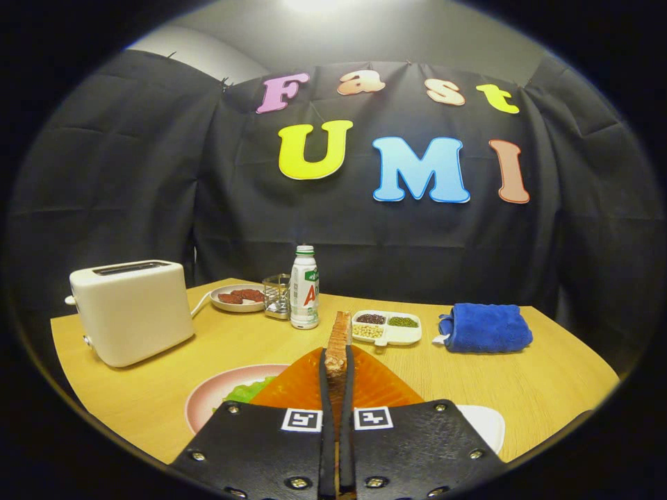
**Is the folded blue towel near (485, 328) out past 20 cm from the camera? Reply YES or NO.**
YES.

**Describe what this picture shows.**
A black gripper holds a brown item over a wooden table with a white toaster, a bottle, plates of food, a divided dish and a blue towel, in front of a black curtain with colourful letters spelling "Fast UMI".

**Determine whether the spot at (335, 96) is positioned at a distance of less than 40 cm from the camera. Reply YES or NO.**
NO.

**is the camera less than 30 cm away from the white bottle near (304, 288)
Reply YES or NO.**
NO.

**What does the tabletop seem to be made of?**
Light-coloured wood

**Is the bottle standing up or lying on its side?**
The bottle is standing upright.

